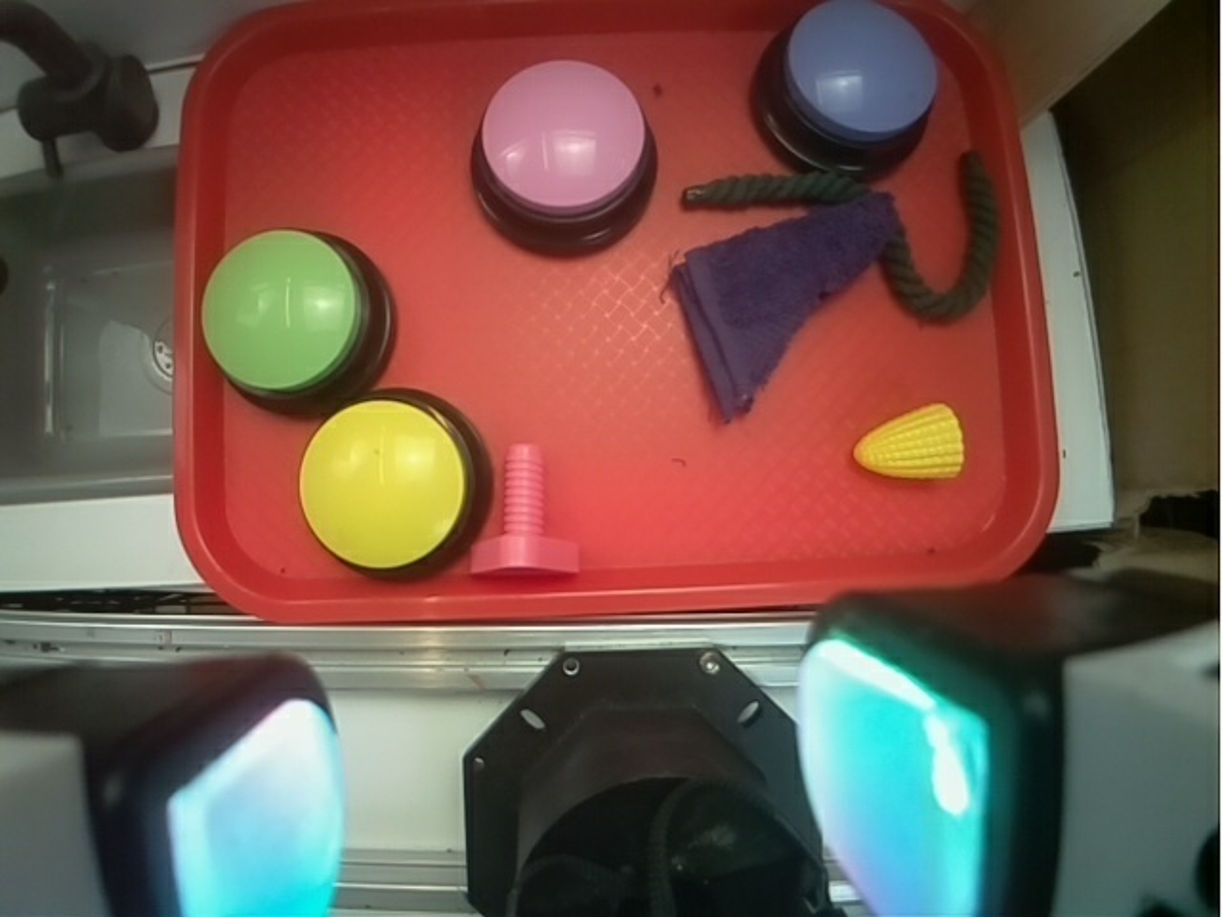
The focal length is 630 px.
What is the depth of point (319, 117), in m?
0.297
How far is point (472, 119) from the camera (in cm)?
29.8
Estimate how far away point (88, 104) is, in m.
0.267
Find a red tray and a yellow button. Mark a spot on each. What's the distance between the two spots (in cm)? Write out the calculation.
Red tray: pixel (333, 113), depth ≈ 29.8 cm
Yellow button: pixel (384, 472), depth ≈ 25.9 cm
Difference in the image plane ≈ 18.0 cm
Depth difference = 29.8 - 25.9 = 3.9 cm
Distance = √(difference in the image plane² + depth difference²) = √(18.0² + 3.9²) = 18.4 cm
